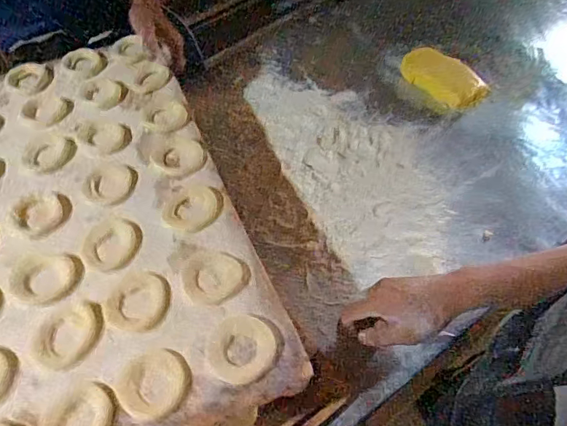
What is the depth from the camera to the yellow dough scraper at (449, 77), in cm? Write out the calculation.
Opposite edges: (406, 53), (478, 101)
True span across the view ≈ 15.3 cm
Span in the image = √((478 - 406)² + (101 - 53)²) = 87 px
Focal length ≈ 450 px
Distance from the camera = focal length × true span / span in the image = 450 × 15.3 / 87 = 79.1 cm
